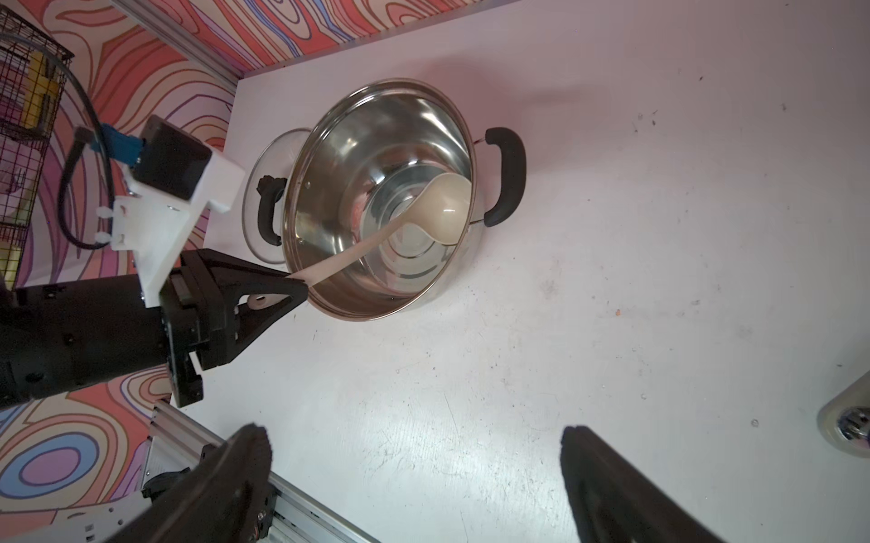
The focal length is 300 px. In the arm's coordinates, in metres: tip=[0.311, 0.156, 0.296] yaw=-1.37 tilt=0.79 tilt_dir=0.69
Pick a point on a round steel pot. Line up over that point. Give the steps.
Round steel pot: at (394, 136)
Going straight down, the gripper lands at: (529, 370)
Offset right in the picture ≈ -0.147 m
Offset up in the picture ≈ 0.283 m
Picture right, in the arm's axes = (cos(yaw), sin(yaw)) = (cos(-1.37), sin(-1.37)) = (0.199, -0.980)
Picture up, in the arm's axes = (-sin(yaw), cos(yaw)) = (0.980, 0.199)
Move = offset right × picture right + offset up × picture up = -0.147 × (0.199, -0.980) + 0.283 × (0.980, 0.199) = (0.248, 0.200) m
Target = tip + move = (0.311, 0.156) + (0.248, 0.200) = (0.559, 0.356) m
Length of the move = √(0.248² + 0.200²) = 0.319 m
Already lined up (within 0.02 m)? 0.319 ≥ 0.02, so no
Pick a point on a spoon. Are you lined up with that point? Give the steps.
Spoon: at (436, 210)
Going straight down, the gripper lands at: (529, 370)
Offset right in the picture ≈ -0.090 m
Offset up in the picture ≈ 0.178 m
Picture right, in the arm's axes = (cos(yaw), sin(yaw)) = (cos(-1.37), sin(-1.37)) = (0.199, -0.980)
Picture up, in the arm's axes = (-sin(yaw), cos(yaw)) = (0.980, 0.199)
Move = offset right × picture right + offset up × picture up = -0.090 × (0.199, -0.980) + 0.178 × (0.980, 0.199) = (0.157, 0.124) m
Target = tip + move = (0.311, 0.156) + (0.157, 0.124) = (0.468, 0.280) m
Length of the move = √(0.157² + 0.124²) = 0.200 m
Lined up (within 0.02 m)? 0.200 ≥ 0.02, so no
